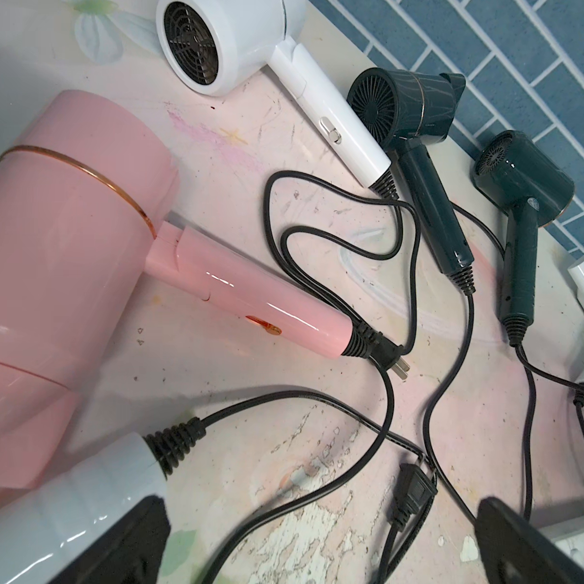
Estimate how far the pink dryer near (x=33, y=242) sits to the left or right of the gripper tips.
left by 114 mm
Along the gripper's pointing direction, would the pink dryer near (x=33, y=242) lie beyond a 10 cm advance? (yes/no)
no
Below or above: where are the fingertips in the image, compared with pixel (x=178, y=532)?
above
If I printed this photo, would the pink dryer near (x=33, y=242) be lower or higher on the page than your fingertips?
higher
